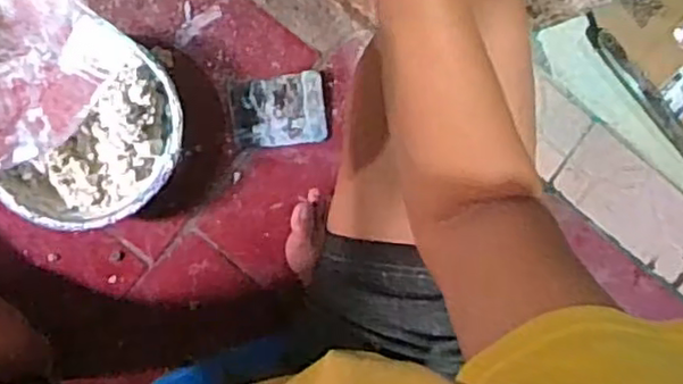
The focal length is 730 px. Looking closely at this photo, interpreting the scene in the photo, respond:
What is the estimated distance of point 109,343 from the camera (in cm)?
76.8

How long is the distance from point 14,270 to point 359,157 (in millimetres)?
426

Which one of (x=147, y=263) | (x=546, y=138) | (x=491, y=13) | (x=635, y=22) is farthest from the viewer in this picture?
(x=635, y=22)

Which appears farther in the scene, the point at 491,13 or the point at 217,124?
the point at 217,124

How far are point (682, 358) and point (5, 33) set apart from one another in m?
0.294

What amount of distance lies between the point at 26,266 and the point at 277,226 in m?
0.268

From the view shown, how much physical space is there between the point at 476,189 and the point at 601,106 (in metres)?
0.669

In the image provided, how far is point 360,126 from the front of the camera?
0.530 metres

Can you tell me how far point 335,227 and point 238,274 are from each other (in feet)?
0.897

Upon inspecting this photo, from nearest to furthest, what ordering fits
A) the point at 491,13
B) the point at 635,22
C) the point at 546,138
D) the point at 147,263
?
the point at 491,13, the point at 147,263, the point at 546,138, the point at 635,22

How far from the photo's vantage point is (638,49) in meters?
1.016

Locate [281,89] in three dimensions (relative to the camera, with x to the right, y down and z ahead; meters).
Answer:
(-0.068, -0.116, 0.795)

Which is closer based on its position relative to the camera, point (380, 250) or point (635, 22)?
point (380, 250)

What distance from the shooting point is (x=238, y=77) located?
0.785 meters

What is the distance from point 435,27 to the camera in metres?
0.375

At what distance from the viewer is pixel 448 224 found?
0.422 meters

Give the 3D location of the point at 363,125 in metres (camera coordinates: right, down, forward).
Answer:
(0.014, -0.050, 0.528)

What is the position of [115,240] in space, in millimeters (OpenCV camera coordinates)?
(-243, 50, 766)

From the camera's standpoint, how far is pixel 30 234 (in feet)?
2.444

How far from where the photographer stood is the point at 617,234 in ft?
2.972

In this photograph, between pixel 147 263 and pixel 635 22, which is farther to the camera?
pixel 635 22

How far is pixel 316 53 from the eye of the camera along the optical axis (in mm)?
801

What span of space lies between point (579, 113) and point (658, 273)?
211mm
